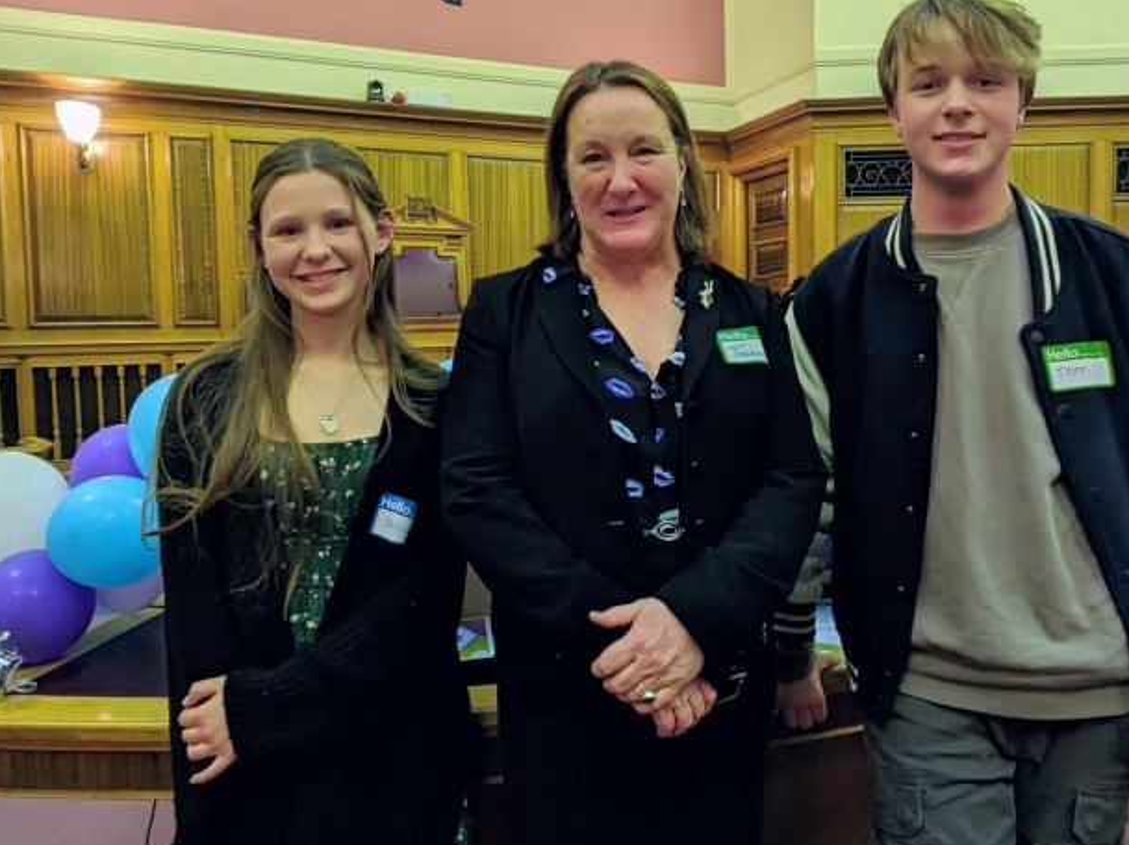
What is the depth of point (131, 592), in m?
1.809
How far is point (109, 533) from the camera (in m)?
1.671
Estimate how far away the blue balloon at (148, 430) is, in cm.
200.2
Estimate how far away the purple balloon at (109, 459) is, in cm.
210.7
